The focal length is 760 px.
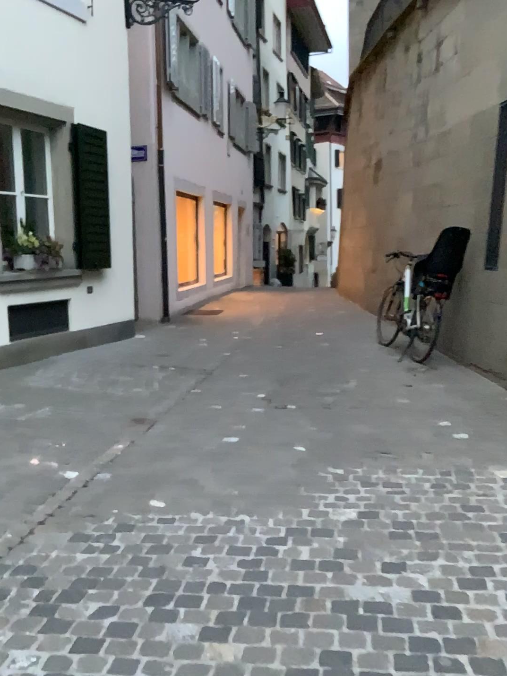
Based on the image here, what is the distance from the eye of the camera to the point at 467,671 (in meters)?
2.21

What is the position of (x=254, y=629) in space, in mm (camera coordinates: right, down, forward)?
(3, 977, 2495)

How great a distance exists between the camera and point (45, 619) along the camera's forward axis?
8.46 ft

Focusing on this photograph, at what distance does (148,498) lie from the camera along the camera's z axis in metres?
3.77

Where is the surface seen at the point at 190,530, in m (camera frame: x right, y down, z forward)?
(-0.28, 0.87, 3.36)

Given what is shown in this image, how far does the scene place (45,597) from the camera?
8.96 feet

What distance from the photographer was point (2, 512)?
3.57m

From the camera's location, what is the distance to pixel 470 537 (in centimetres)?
318

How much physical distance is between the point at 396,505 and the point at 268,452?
1.10 meters

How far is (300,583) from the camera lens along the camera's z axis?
2815mm

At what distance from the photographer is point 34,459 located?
436cm

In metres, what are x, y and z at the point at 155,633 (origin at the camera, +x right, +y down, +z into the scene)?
(-0.33, 0.99, 2.48)

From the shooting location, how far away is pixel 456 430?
15.9 feet
